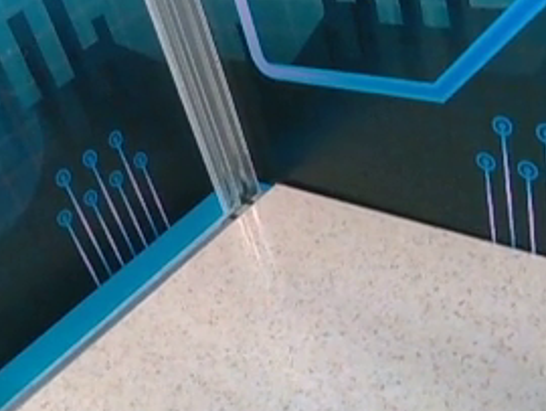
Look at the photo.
Looking at the point at column 49, row 282 and the point at column 102, row 399, the camera sits closer to the point at column 102, row 399.
Of the point at column 409, row 67 and the point at column 180, row 100, the camera is closer to the point at column 409, row 67.
Between the point at column 449, row 31 and the point at column 89, row 243, the object deeper in the scene is the point at column 89, row 243.
The camera is separated from the point at column 540, row 110 by 25.5 inches.
In the real scene, the point at column 89, row 243 and the point at column 409, row 67 are separated by 14.8 inches, point to point.
